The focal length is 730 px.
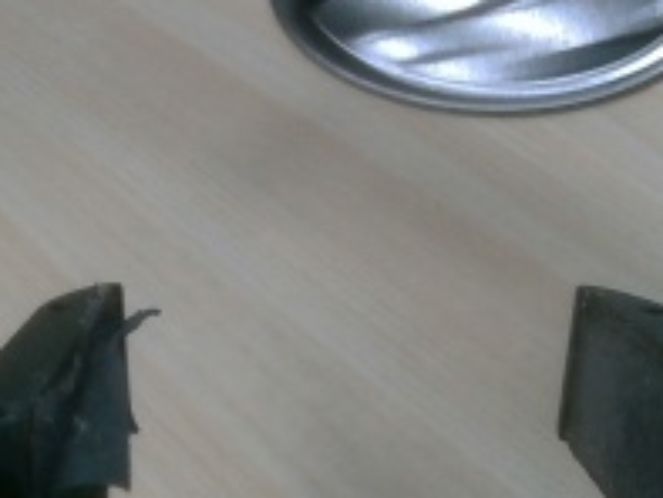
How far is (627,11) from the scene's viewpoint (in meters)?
0.23

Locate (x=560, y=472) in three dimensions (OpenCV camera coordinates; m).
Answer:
(0.046, 0.046, 0.151)

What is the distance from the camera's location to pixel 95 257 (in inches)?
7.42

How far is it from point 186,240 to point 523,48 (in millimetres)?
114

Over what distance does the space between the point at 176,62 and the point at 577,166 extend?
124mm

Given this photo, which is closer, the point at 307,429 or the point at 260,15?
the point at 307,429

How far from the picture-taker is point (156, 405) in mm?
163

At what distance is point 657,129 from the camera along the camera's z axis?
204mm

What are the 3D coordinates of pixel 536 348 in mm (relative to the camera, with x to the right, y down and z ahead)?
(46, 23, 168)

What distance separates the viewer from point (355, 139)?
20.8 cm

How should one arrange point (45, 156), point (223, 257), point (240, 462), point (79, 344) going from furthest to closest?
point (45, 156) → point (223, 257) → point (240, 462) → point (79, 344)

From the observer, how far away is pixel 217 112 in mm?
218

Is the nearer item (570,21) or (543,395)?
(543,395)

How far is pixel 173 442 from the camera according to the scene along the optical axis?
0.16m

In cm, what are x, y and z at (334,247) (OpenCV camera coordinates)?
(0.0, 0.0, 18.7)

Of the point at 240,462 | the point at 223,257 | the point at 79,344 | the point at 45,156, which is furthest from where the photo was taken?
the point at 45,156

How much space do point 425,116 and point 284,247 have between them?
5.9cm

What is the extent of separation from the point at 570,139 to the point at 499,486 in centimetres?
9.9

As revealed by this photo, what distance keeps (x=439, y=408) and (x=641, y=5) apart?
0.476 ft

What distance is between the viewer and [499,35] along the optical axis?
22.5 cm

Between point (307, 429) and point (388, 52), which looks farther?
point (388, 52)

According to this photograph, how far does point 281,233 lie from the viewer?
190mm
